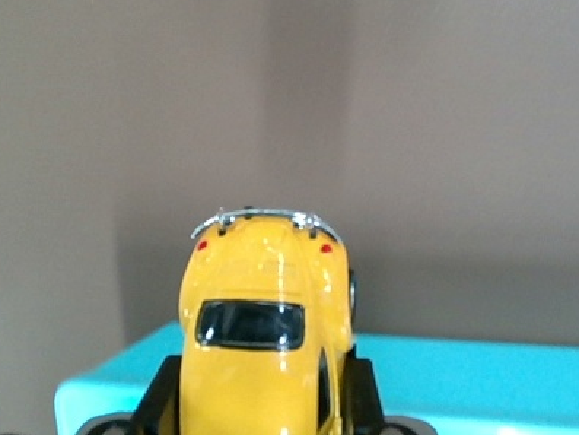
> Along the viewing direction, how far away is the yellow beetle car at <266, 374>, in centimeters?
13.3 cm.
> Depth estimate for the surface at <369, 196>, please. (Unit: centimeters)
33.3 cm.
